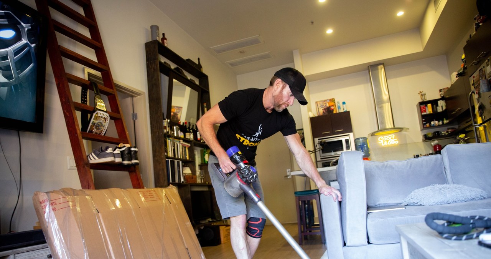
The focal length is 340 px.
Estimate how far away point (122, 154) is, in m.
2.91
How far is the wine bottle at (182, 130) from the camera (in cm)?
485.2
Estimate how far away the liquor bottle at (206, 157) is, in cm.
539.5
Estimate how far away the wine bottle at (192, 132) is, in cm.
498.4
